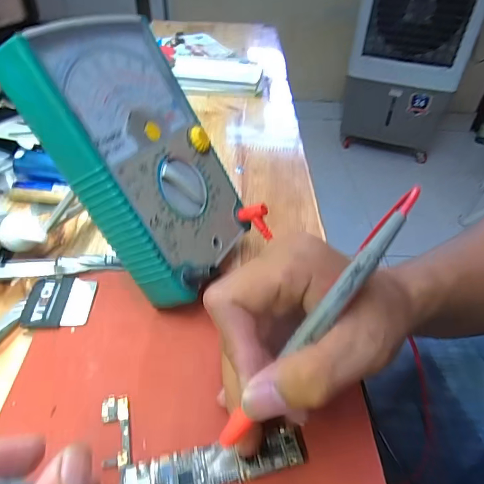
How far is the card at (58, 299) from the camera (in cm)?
25.4
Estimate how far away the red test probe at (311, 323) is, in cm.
16.7
